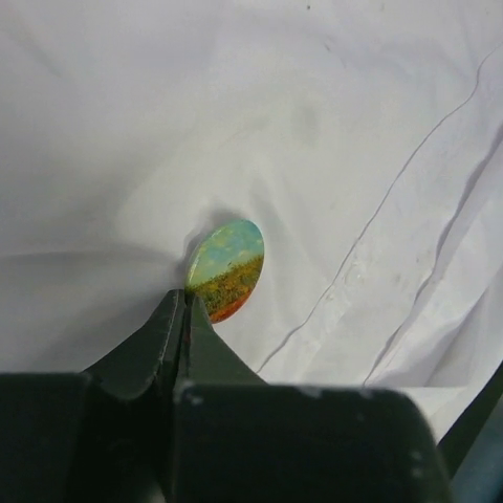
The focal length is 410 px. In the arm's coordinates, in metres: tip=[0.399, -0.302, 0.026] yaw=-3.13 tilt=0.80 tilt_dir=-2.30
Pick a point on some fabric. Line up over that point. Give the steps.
Fabric: pixel (58, 146)
Going straight down, the gripper lands at: (185, 303)
Gap right in the picture ≈ -0.041 m
Gap up in the picture ≈ 0.057 m
Picture right, in the arm's axes = (cos(yaw), sin(yaw)) = (cos(-3.13), sin(-3.13)) = (-1.000, -0.012)
Picture up, in the arm's axes = (-sin(yaw), cos(yaw)) = (0.012, -1.000)
Move = gap right × picture right + gap up × picture up = -0.041 × (-1.000, -0.012) + 0.057 × (0.012, -1.000) = (0.042, -0.057) m
Target = tip + move = (0.399, -0.302) + (0.042, -0.057) = (0.441, -0.359) m
Length of the move = √(0.042² + (-0.057)²) = 0.071 m
Lined up already (within 0.02 m)? 0.071 ≥ 0.02, so no
